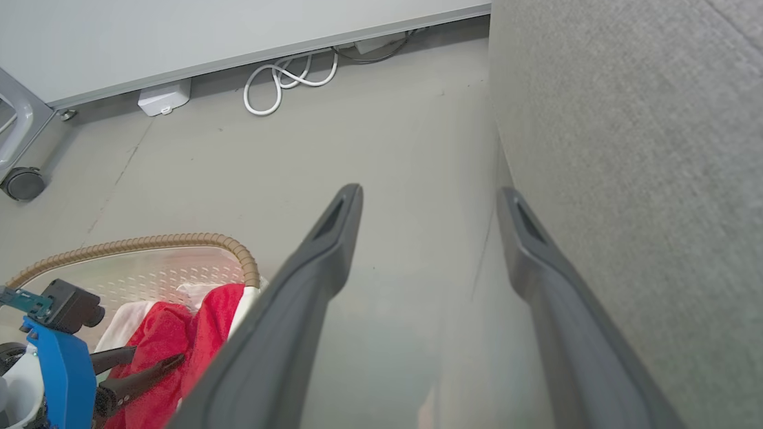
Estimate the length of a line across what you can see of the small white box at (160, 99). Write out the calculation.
Real span ≈ 9.9 cm
Opposite edges: (139, 105), (189, 93)
Span in the image = sqrt((189 - 139)^2 + (105 - 93)^2) = 51 px
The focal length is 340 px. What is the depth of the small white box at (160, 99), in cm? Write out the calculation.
Depth = focal length * real span / span in the image = 340 * 9.9 / 51 = 66.0 cm
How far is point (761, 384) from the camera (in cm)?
8.1
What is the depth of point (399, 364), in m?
0.36
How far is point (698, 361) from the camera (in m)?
0.10
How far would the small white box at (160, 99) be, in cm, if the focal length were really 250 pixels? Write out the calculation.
Depth = focal length * real span / span in the image = 250 * 9.9 / 51 = 48.5 cm
